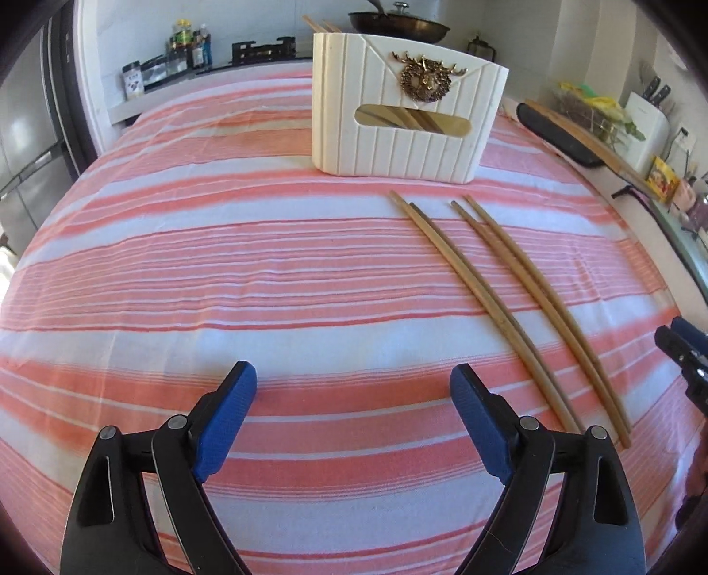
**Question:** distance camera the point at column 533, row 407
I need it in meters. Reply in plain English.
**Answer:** Seen from the camera, the point at column 533, row 407 lies at a depth of 0.111 m.

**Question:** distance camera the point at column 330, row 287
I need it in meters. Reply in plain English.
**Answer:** Seen from the camera, the point at column 330, row 287 lies at a depth of 0.149 m.

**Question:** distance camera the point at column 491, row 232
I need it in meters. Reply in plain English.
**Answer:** Seen from the camera, the point at column 491, row 232 lies at a depth of 0.190 m.

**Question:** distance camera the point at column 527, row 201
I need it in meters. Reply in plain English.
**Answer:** Seen from the camera, the point at column 527, row 201 lies at a depth of 0.231 m.

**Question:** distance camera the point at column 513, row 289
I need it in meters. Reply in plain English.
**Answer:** Seen from the camera, the point at column 513, row 289 lies at a depth of 0.158 m.

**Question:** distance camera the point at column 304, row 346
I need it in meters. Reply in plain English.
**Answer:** Seen from the camera, the point at column 304, row 346 lies at a depth of 0.127 m.

